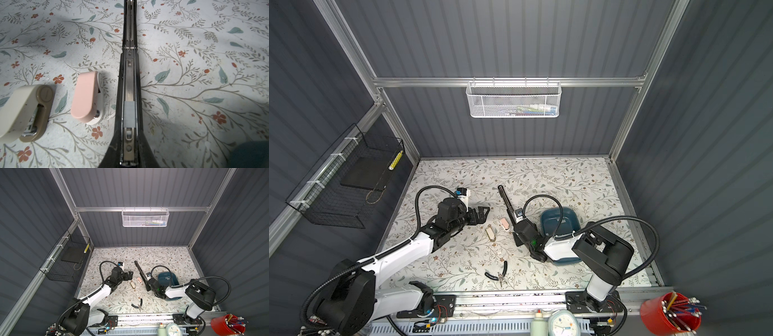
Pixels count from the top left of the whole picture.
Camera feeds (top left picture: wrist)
Compared with the fingertips, the beige mini stapler at 21,107 sits off to the side by 116mm left.
For the fingertips to be even with the beige mini stapler at 21,107, the arm must advance 19mm.
From the hand camera's perspective, the beige mini stapler at 21,107 is offset from the gripper centerline by 18mm up.
